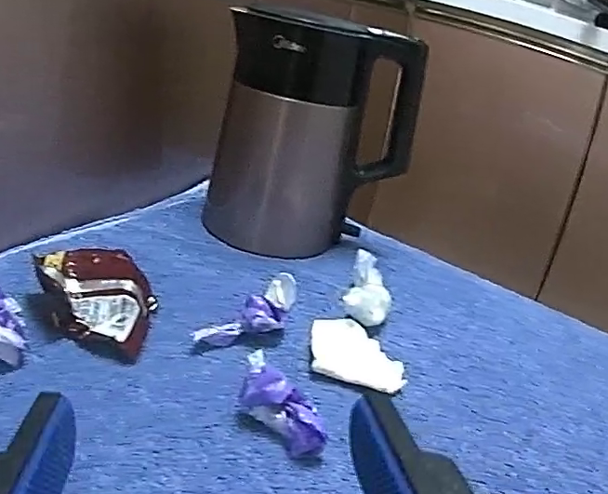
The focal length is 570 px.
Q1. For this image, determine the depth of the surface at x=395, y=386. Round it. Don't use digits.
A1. forty-two centimetres

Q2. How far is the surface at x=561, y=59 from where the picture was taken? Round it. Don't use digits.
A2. one hundred five centimetres

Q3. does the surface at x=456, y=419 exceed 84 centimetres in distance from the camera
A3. no

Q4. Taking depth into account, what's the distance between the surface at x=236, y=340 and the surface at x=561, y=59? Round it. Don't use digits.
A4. ninety-seven centimetres

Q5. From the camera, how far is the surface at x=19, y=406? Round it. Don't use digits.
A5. thirty-two centimetres

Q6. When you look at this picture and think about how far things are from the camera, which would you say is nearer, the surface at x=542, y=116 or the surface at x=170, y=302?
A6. the surface at x=170, y=302

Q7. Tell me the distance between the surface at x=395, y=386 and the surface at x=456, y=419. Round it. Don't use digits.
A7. five centimetres

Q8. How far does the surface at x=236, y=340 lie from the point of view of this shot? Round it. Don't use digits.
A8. forty-four centimetres

